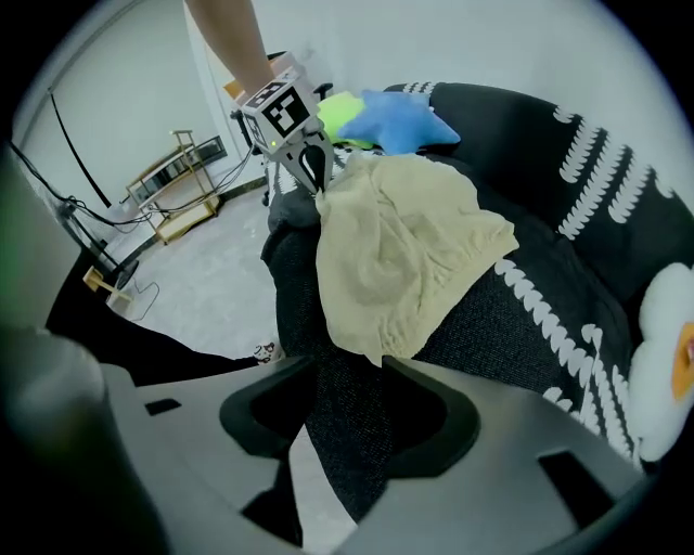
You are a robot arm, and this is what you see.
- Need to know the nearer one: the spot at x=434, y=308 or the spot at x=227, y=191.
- the spot at x=434, y=308
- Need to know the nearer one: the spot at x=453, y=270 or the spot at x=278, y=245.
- the spot at x=453, y=270
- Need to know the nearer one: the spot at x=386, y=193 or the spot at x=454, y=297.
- the spot at x=454, y=297
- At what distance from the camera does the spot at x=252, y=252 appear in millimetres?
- 811 millimeters
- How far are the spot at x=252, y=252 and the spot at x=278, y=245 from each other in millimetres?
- 702 millimeters
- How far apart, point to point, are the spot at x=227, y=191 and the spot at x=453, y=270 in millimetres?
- 1841 millimeters
